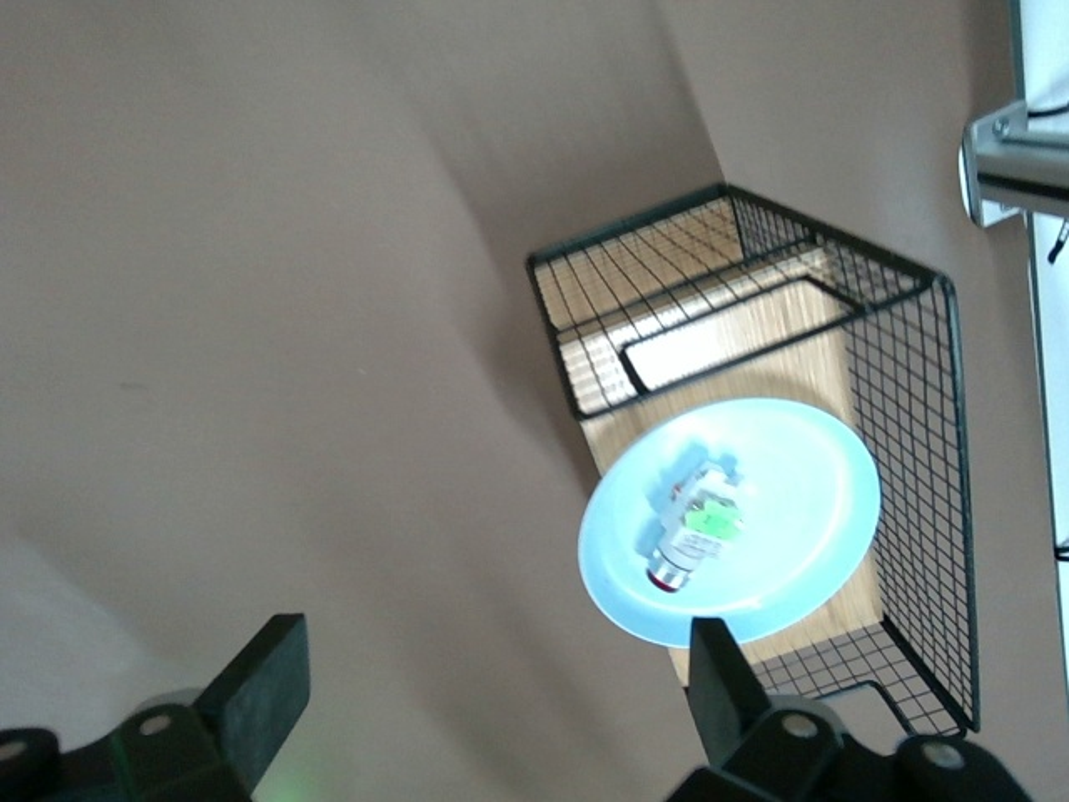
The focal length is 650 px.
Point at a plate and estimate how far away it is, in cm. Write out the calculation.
Pixel: (807, 497)
Edges: (580, 534), (879, 509)
Span in pixels = √((879 - 580)² + (534 - 509)²) = 300 px
True span ≈ 18.4 cm
Distance = focal length × true span / span in pixels = 650 × 18.4 / 300 = 39.9 cm
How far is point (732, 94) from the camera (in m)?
0.443
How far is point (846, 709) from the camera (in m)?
0.751
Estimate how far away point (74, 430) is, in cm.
50.8
